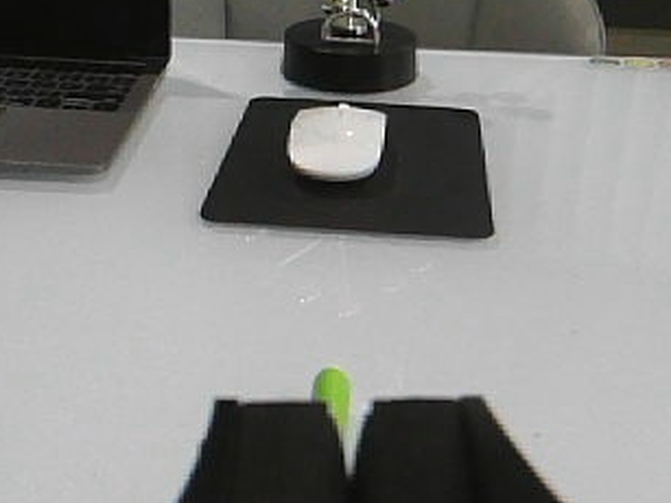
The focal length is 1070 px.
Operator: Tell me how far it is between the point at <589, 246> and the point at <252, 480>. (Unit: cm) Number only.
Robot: 50.3
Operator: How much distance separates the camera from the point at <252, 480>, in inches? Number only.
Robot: 4.0
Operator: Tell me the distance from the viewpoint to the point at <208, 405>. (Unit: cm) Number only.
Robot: 44.2
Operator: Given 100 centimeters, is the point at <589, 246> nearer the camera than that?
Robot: Yes
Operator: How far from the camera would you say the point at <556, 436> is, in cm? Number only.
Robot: 43.3
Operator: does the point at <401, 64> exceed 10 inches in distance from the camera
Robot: Yes
